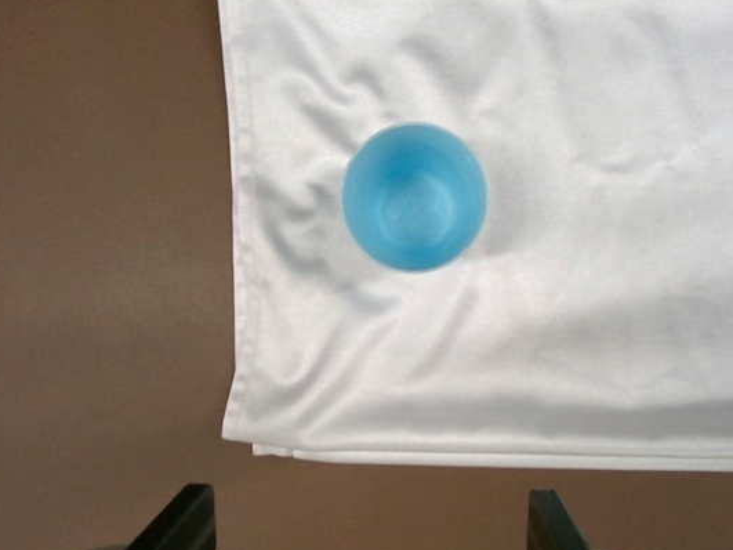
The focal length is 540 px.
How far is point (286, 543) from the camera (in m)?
0.381
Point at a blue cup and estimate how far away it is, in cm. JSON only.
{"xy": [416, 192], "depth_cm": 35.4}
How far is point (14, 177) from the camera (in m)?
0.360
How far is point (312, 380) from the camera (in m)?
0.362
